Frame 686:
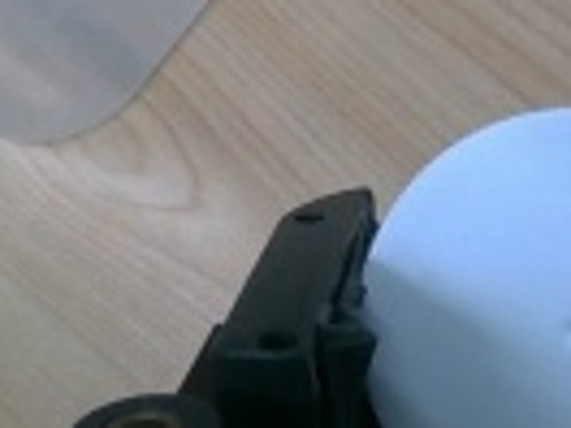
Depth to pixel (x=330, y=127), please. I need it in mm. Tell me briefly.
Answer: 183 mm from the camera.
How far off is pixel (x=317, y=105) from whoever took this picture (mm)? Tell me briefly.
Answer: Depth: 184 mm.
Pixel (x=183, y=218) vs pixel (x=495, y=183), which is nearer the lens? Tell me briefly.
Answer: Pixel (x=495, y=183).
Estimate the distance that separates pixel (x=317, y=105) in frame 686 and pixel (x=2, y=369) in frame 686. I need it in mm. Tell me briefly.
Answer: About 81 mm, straight-line.
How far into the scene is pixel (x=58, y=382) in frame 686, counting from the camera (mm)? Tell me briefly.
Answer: 197 mm.
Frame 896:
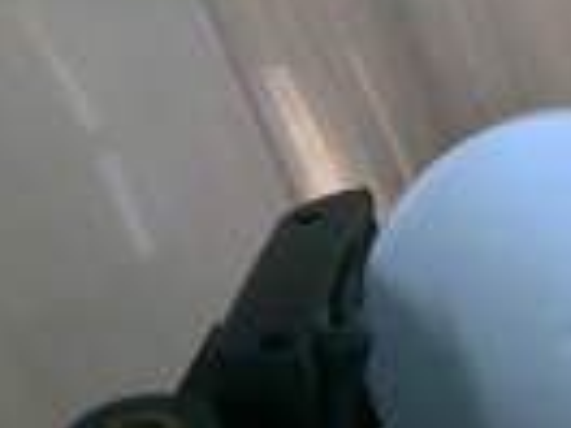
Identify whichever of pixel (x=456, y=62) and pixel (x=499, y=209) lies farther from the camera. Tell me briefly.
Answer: Probably pixel (x=456, y=62).
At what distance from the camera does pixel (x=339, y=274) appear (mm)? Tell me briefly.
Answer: Somewhere near 88 mm.
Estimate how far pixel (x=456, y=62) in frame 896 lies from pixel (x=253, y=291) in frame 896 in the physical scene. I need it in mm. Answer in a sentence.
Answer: It's about 74 mm.
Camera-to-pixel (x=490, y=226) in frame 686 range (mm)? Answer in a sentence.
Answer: That's 85 mm.
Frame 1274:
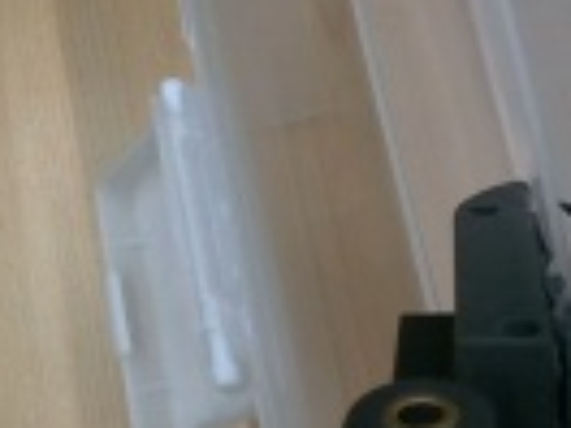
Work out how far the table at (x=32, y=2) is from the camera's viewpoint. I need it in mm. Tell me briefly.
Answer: Maybe 322 mm.
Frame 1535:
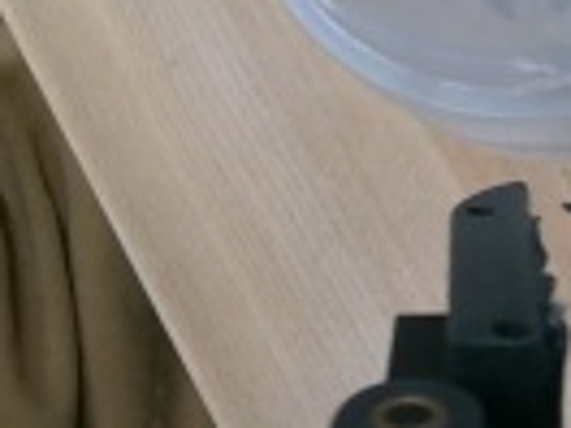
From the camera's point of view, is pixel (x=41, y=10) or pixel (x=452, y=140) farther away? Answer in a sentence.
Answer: Pixel (x=41, y=10) is more distant.
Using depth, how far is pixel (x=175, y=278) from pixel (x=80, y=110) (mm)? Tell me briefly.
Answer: Roughly 53 mm in a straight line.
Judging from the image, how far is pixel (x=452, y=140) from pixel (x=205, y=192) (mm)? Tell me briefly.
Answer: Best guess: 64 mm.
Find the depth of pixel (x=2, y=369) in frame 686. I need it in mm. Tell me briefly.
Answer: Estimated at 201 mm.
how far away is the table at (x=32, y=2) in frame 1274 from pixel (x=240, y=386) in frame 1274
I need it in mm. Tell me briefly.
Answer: Just about 192 mm.
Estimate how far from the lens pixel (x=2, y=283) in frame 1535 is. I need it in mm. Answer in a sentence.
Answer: That's 277 mm.
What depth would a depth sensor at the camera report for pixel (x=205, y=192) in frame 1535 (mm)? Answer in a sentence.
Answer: It's roughly 243 mm from the lens.
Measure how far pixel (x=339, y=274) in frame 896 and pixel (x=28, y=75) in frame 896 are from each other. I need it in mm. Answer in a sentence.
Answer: They're about 94 mm apart.
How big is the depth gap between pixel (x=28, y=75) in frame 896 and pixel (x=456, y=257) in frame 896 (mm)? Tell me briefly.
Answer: by 79 mm
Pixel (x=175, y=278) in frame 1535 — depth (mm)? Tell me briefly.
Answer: 245 mm, roughly.
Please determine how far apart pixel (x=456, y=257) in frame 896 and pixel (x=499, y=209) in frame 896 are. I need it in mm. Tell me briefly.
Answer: About 6 mm, straight-line.
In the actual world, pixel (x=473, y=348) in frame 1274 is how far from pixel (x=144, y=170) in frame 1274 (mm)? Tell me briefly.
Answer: Best guess: 154 mm.
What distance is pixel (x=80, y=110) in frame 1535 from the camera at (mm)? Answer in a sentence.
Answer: Its depth is about 261 mm.
